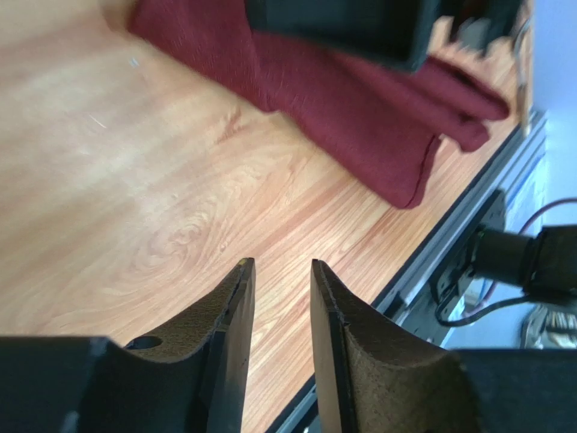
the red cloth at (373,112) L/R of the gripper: Right
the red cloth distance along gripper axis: 173 millimeters
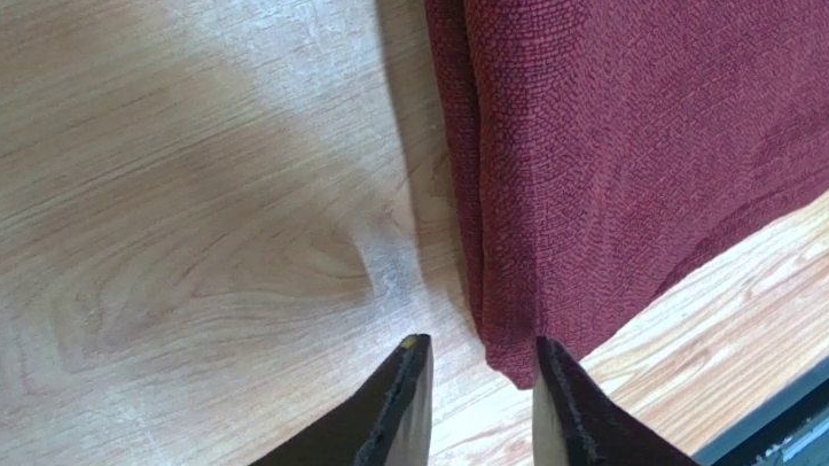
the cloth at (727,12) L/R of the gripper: Right
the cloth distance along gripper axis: 63 millimeters
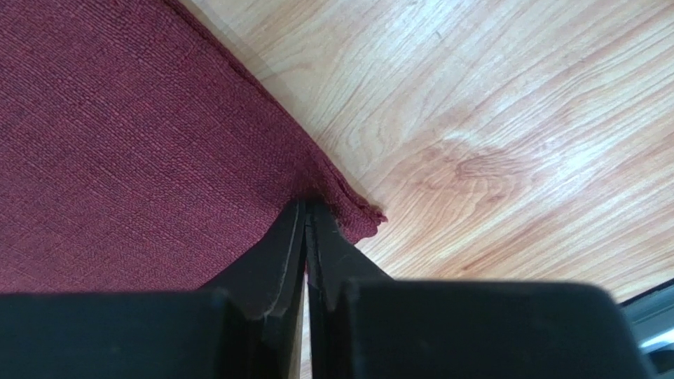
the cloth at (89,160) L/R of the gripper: Left
